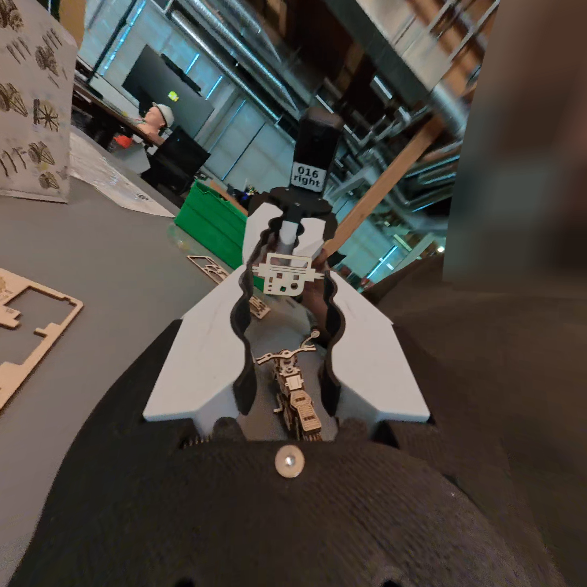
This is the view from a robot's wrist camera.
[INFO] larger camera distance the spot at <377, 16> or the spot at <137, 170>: The spot at <137, 170>.
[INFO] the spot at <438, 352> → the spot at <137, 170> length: 3.36 m.
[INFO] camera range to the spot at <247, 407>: 0.08 m.
